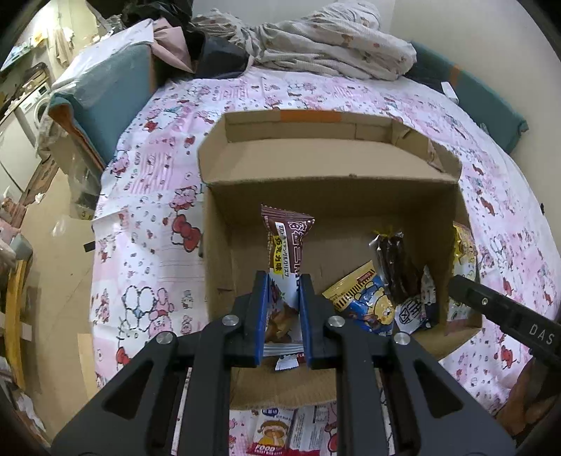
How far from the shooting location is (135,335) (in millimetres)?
206

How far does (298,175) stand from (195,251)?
185 millimetres

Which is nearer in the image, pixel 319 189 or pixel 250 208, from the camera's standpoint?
pixel 319 189

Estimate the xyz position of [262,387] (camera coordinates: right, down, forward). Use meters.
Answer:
(-0.017, 0.147, 0.155)

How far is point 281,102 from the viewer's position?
0.50m

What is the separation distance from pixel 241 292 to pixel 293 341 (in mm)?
140

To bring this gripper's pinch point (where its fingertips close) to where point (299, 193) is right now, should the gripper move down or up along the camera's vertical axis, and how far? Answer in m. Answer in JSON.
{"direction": "up", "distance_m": 0.063}

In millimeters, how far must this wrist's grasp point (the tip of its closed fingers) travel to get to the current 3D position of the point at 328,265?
137

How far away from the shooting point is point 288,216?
5.07 inches

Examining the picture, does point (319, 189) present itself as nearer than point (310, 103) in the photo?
Yes

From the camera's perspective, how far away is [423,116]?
0.54 metres

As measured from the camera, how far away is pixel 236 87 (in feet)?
1.86

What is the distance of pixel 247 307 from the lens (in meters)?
0.09

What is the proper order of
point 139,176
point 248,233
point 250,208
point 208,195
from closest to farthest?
point 208,195
point 250,208
point 248,233
point 139,176

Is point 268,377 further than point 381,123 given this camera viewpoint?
No

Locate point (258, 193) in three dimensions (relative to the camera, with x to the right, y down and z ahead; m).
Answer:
(-0.020, -0.027, 0.188)

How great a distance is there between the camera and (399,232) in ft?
0.88

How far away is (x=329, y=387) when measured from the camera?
0.475 feet

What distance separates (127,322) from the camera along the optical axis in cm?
21.3

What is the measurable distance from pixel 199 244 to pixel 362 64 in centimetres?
91.4

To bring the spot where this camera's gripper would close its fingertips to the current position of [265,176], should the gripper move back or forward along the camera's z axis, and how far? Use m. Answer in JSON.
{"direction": "forward", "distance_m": 0.040}

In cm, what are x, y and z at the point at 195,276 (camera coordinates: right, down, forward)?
(-11.3, 6.7, 26.2)

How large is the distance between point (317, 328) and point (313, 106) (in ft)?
1.77

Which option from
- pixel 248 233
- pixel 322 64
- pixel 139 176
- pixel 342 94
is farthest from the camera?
pixel 322 64

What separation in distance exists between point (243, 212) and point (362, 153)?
0.522 ft

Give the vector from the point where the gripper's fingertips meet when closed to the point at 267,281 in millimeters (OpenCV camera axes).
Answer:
(-7, -6, -22)

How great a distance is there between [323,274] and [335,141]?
0.19m
